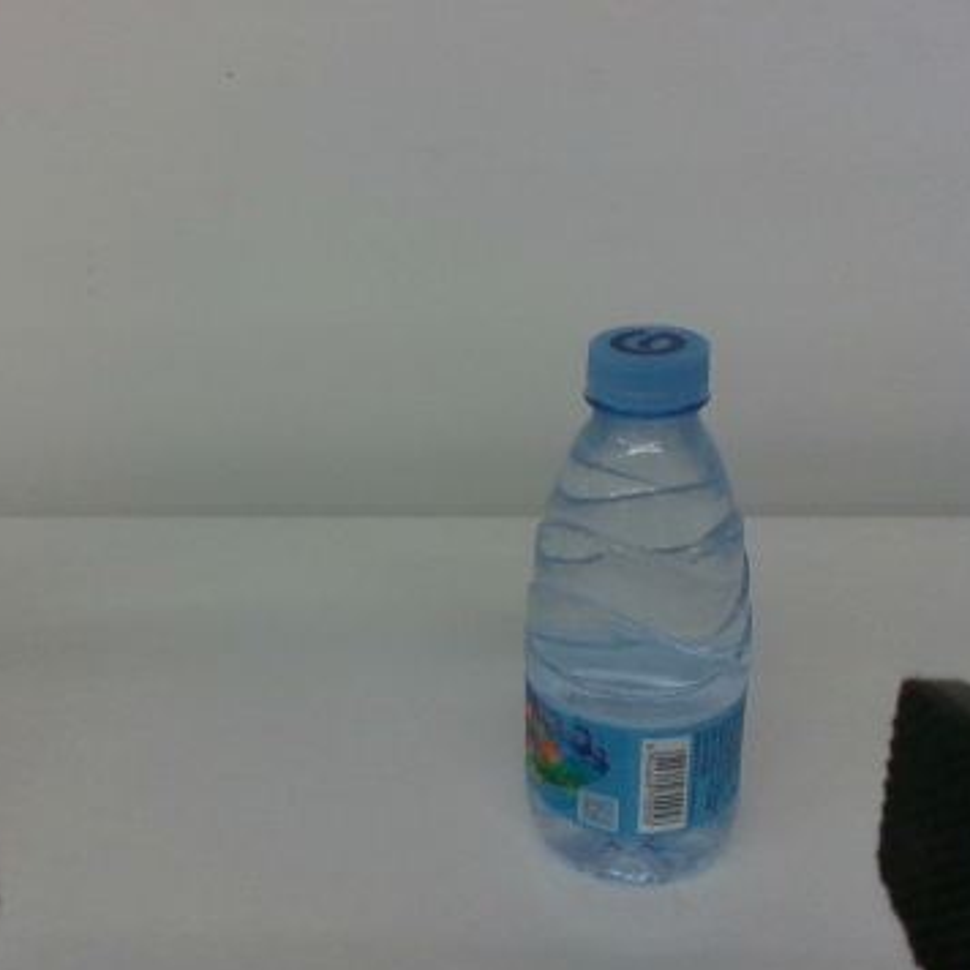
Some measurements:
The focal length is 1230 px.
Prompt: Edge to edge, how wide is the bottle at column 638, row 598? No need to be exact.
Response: I'd estimate 60 mm.

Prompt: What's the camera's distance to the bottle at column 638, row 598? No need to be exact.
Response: Estimated at 334 mm.

